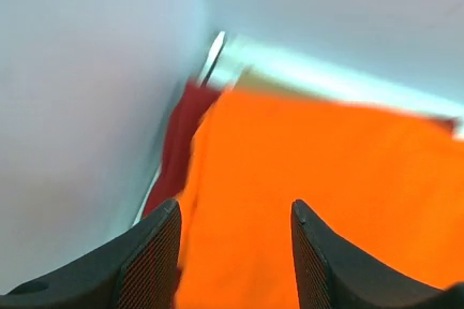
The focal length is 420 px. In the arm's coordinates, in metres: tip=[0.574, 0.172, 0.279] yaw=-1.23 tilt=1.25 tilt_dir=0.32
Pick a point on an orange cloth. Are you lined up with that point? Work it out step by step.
Orange cloth: pixel (404, 191)
Going straight down, the gripper lands at: (231, 265)
Error right in the picture ≈ 0.135 m
Error up in the picture ≈ 0.057 m
Picture right, in the arm's axes = (cos(yaw), sin(yaw)) = (cos(-1.23), sin(-1.23)) = (0.334, -0.942)
Picture up, in the arm's axes = (-sin(yaw), cos(yaw)) = (0.942, 0.334)
Move = error right × picture right + error up × picture up = 0.135 × (0.334, -0.942) + 0.057 × (0.942, 0.334) = (0.099, -0.108) m
Target = tip + move = (0.574, 0.172) + (0.099, -0.108) = (0.673, 0.064) m
Length of the move = √(0.099² + (-0.108)²) = 0.147 m
Lined up (within 0.02 m)? 0.147 ≥ 0.02, so no
